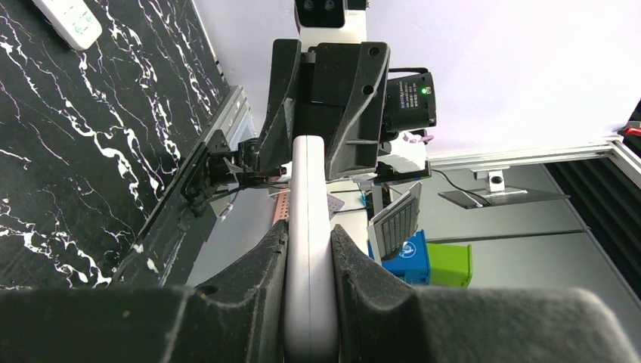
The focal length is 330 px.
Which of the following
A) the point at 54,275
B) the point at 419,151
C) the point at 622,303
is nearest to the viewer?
the point at 54,275

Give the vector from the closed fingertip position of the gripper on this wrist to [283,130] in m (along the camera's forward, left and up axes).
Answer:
(0.092, 0.020, 0.058)

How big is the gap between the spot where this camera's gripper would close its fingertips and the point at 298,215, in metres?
0.022

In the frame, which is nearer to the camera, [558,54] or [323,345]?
[323,345]

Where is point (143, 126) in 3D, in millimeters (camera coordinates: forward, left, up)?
(469, 247, 84)

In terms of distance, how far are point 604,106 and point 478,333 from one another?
1.019 meters

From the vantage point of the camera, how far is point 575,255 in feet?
9.888

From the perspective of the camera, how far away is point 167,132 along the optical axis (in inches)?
20.53

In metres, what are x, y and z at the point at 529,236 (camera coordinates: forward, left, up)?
(3.197, -2.123, -0.510)

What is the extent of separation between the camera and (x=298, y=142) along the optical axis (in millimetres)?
176

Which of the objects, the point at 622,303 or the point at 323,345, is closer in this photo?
the point at 323,345

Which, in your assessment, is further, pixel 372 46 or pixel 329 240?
pixel 372 46

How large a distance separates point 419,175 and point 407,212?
344mm

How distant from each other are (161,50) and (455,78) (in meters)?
0.623

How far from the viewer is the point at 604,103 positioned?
0.764m

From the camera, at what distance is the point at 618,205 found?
9.675ft

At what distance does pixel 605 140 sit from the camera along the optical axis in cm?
82.5

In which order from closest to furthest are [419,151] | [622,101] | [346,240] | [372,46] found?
[346,240], [372,46], [419,151], [622,101]

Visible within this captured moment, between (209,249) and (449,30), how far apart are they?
662mm

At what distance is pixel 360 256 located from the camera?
99 millimetres

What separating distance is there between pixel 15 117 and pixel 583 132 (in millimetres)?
1100

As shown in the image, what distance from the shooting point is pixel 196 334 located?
39 mm

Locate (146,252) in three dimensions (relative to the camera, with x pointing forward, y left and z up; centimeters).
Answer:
(45.1, 23.4, -9.4)

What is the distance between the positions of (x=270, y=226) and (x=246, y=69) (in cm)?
43.5

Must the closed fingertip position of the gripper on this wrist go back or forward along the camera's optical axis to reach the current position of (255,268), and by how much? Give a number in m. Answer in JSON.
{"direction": "back", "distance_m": 0.062}

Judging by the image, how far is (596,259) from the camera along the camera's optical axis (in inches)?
116.56

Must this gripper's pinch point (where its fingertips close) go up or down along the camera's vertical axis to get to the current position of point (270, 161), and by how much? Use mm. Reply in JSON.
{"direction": "up", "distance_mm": 34}
